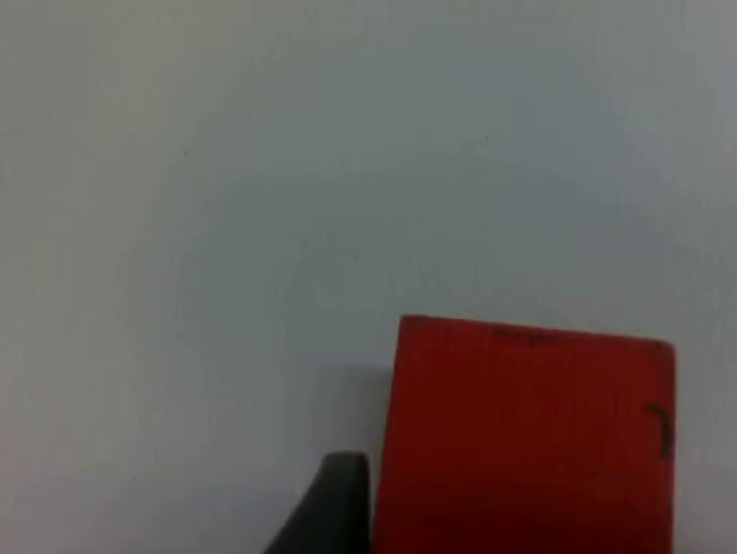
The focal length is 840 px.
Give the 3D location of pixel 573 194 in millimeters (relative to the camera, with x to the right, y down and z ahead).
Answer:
(49, -20, 201)

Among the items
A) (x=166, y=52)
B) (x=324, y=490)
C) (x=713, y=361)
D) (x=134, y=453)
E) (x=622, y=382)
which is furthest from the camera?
(x=166, y=52)

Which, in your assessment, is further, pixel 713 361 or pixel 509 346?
pixel 713 361

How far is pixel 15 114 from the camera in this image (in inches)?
9.69

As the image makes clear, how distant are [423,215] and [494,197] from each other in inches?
0.71

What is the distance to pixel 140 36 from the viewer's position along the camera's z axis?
246 millimetres

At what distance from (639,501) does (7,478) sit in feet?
0.507

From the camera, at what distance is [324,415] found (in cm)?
19.5

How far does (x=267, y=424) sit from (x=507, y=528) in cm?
8.8

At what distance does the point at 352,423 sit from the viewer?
0.633 ft

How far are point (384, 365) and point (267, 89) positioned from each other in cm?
8.6

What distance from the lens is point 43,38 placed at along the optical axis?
254mm

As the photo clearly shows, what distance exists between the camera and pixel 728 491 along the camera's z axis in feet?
0.561

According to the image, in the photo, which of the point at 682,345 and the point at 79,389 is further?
the point at 79,389

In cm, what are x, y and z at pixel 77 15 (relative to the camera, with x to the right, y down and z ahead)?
(-8.6, -7.8, 25.4)

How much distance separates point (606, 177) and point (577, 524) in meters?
0.105

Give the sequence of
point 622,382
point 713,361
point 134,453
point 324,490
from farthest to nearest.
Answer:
point 134,453
point 713,361
point 622,382
point 324,490

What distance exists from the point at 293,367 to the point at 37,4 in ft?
0.474

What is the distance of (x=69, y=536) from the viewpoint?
0.199 metres

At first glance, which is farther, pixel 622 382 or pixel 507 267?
pixel 507 267

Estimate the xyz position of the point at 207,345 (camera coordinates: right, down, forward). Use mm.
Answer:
(-40, 17, 208)

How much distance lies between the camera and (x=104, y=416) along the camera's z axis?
0.207m

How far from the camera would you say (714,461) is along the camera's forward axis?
174mm
